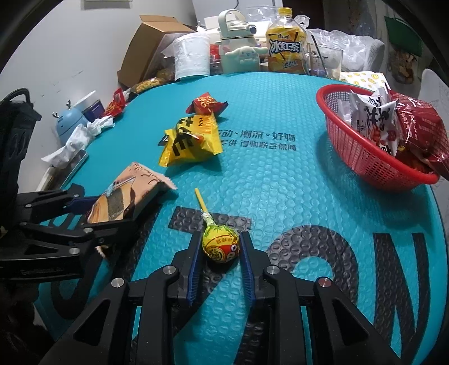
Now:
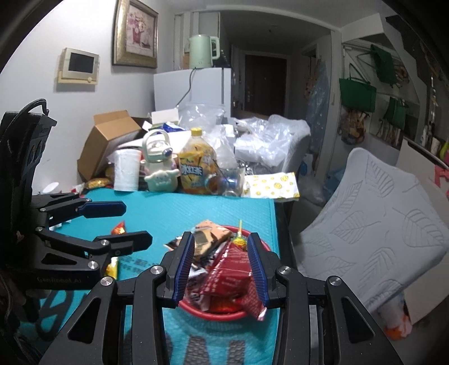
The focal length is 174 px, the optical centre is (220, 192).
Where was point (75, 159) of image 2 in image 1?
[115, 71]
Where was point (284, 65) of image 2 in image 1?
[320, 1]
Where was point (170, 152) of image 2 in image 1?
[254, 29]
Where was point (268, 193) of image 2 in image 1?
[366, 85]
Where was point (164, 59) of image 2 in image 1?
out of view
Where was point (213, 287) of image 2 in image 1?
[414, 131]
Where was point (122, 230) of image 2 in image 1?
[210, 98]
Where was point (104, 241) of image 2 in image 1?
on the gripper
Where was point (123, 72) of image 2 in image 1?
out of view
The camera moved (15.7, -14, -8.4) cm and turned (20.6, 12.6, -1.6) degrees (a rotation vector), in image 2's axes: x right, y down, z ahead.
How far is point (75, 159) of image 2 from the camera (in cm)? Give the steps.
In image 1: (115, 71)
Lens distortion: too large to triangulate
Depth by eye ≈ 51.8 cm
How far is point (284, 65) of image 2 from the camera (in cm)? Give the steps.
In image 1: (320, 1)
Lens distortion: too large to triangulate
Depth by eye ≈ 279.2 cm
